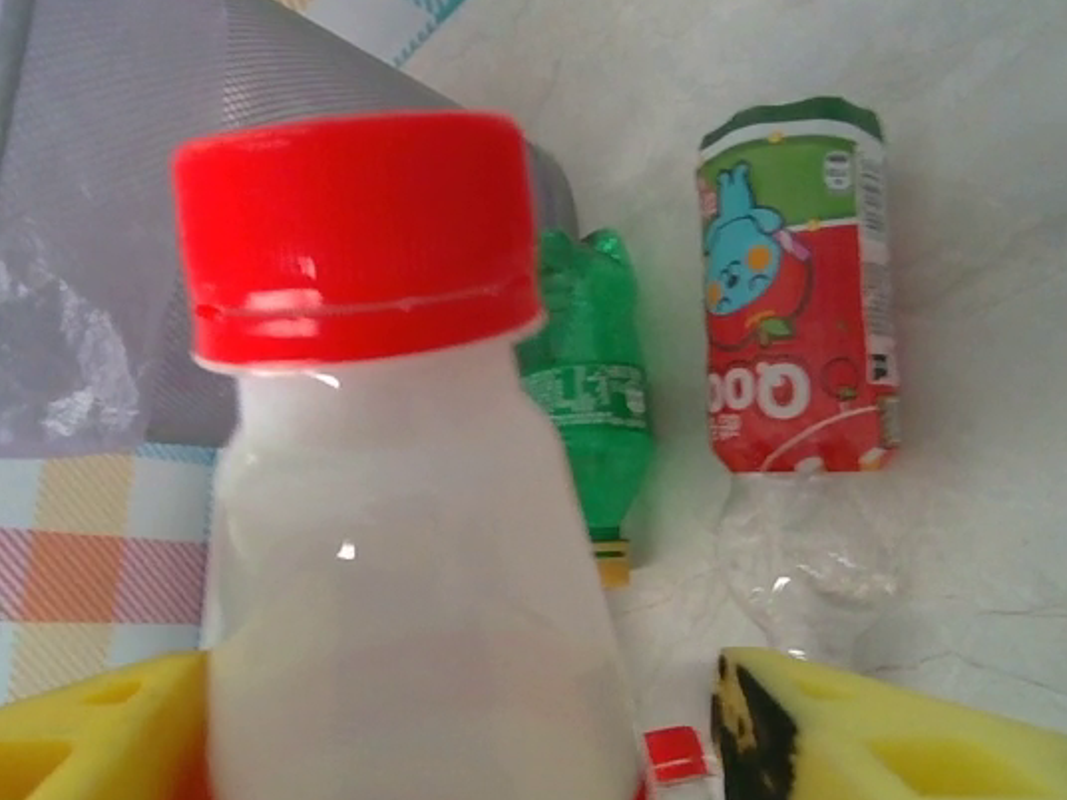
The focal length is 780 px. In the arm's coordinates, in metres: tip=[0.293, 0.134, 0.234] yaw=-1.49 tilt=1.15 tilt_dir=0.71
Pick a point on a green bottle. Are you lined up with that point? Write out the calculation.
Green bottle: pixel (584, 363)
Where the gripper would land, going straight down: (465, 689)
Offset right in the image ≈ -0.133 m, ignoring height (the point only appears right of the landing spot because of the viewpoint)
Offset up in the image ≈ 0.133 m
Image right, in the arm's axes = (cos(yaw), sin(yaw)) = (cos(-1.49), sin(-1.49)) = (0.081, -0.997)
Image up, in the arm's axes = (-sin(yaw), cos(yaw)) = (0.997, 0.081)
Move = offset right × image right + offset up × image up = -0.133 × (0.081, -0.997) + 0.133 × (0.997, 0.081) = (0.122, 0.143) m
Goal = tip + move = (0.293, 0.134) + (0.122, 0.143) = (0.415, 0.277) m
Length of the move = √(0.122² + 0.143²) = 0.188 m
Lined up (within 0.02 m)? 0.188 ≥ 0.02, so no
